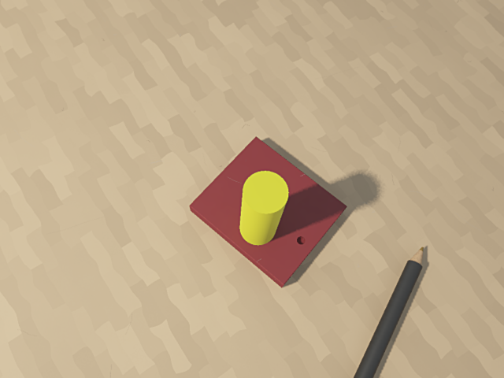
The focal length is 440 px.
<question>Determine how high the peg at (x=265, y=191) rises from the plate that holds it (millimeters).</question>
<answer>64</answer>
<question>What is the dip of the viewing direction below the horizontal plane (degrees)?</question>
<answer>68</answer>
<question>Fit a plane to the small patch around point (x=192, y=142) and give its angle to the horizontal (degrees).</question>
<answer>0</answer>
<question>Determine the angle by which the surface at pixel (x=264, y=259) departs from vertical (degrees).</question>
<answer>90</answer>
